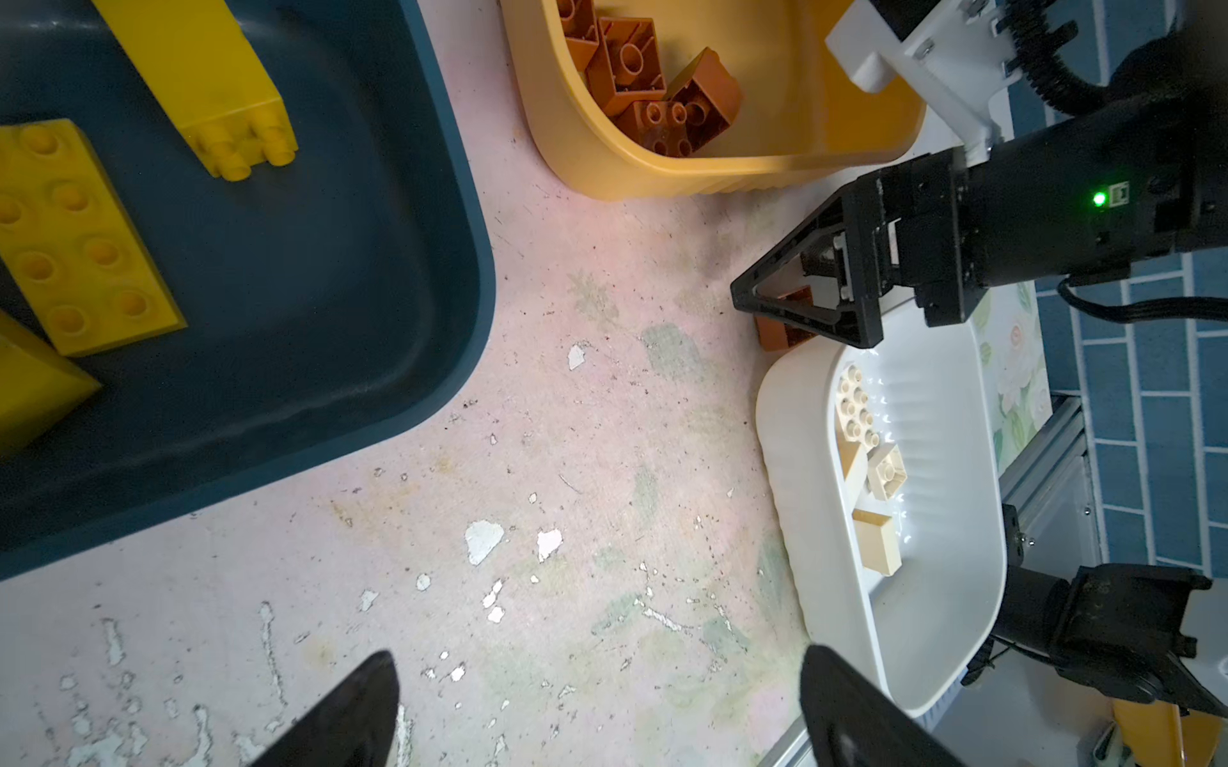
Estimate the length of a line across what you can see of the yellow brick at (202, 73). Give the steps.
Actual span: about 3.2 cm
Edges: (159, 102), (249, 44)
Span in the image = sqrt((249 - 159)^2 + (102 - 44)^2) = 107 px
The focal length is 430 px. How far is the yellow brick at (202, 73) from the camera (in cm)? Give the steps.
Depth = focal length * actual span / span in the image = 430 * 3.2 / 107 = 12.9 cm
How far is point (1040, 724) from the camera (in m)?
0.55
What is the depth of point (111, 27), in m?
0.13
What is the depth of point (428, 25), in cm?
19.1
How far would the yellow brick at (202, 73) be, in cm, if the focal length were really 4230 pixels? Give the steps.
Depth = focal length * actual span / span in the image = 4230 * 3.2 / 107 = 126.5 cm
